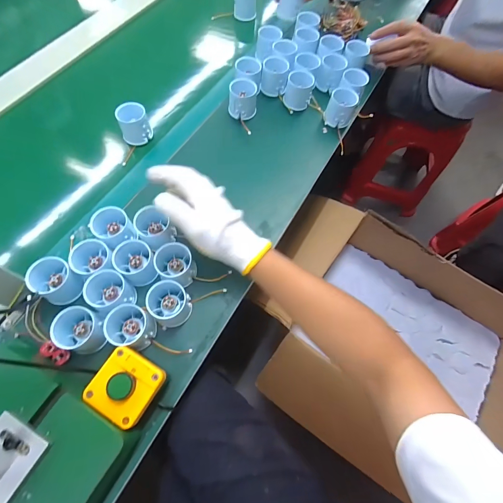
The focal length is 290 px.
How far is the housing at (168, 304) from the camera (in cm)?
40.1
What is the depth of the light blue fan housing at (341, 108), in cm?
57.2
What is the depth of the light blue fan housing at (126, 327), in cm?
38.4
